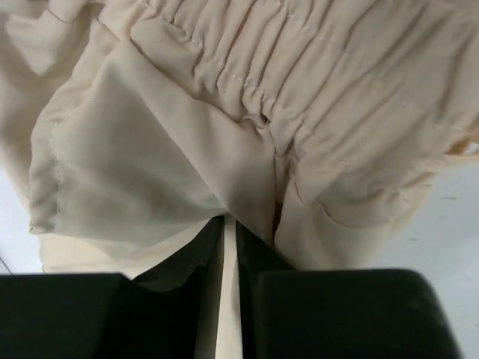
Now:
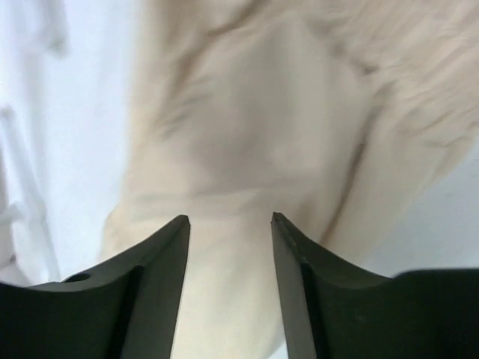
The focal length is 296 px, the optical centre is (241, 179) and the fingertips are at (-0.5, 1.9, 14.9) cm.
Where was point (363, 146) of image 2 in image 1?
[280, 206]
